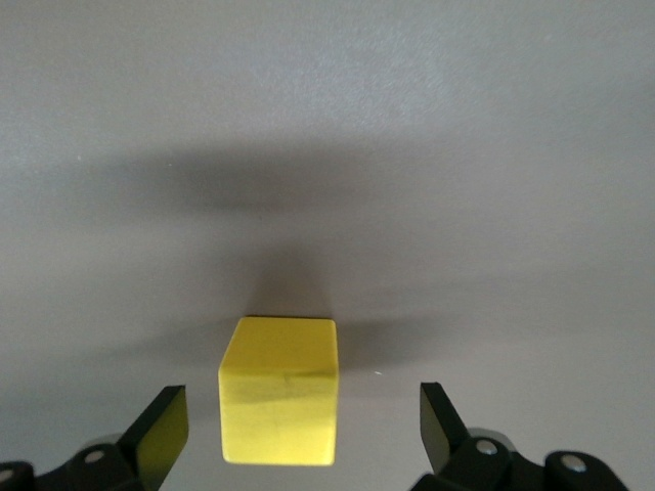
### Up or down, and how much, to bring the fingers in line with the block at (278, 372) in the wrist camera picture?
up: 9 millimetres

### How far sideways must you move the gripper to be aligned with the block at (278, 372)?
left: 10 millimetres

